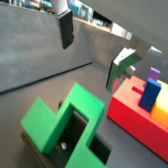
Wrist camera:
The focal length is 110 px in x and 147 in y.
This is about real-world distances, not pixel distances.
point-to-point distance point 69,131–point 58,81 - 195 mm
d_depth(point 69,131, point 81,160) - 74 mm
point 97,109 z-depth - 165 mm
